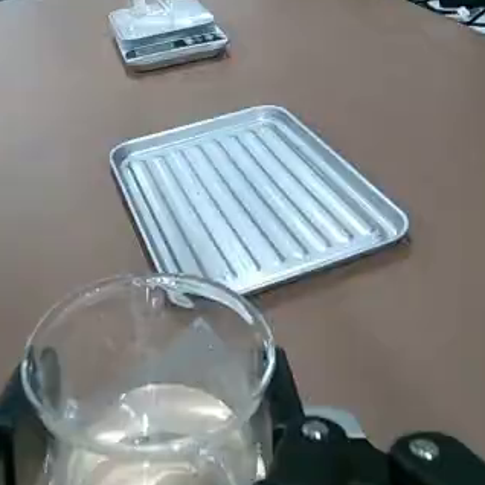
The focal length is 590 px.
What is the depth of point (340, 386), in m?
0.357
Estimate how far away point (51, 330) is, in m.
0.158
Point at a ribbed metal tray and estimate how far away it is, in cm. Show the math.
Location: (241, 200)
Edges: (141, 233), (348, 164)
Apparent size = √((348 - 141)² + (233 - 164)²) = 218 px
Physical size ≈ 19.5 cm
Depth = focal length · physical size / apparent size = 590 · 19.5 / 218 = 52.8 cm
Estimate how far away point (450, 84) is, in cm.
67.0
